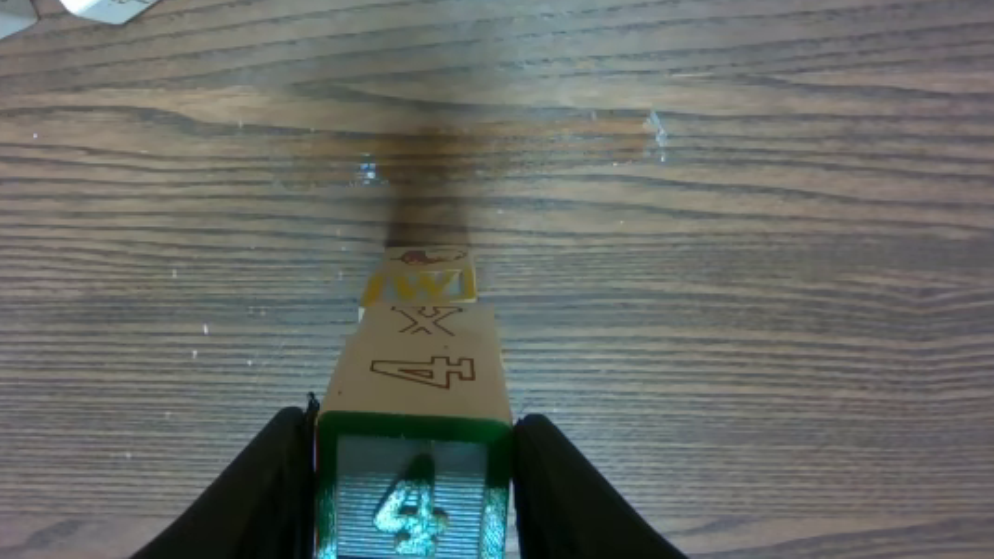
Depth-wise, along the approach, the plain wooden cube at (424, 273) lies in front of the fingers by 7.9 centimetres.
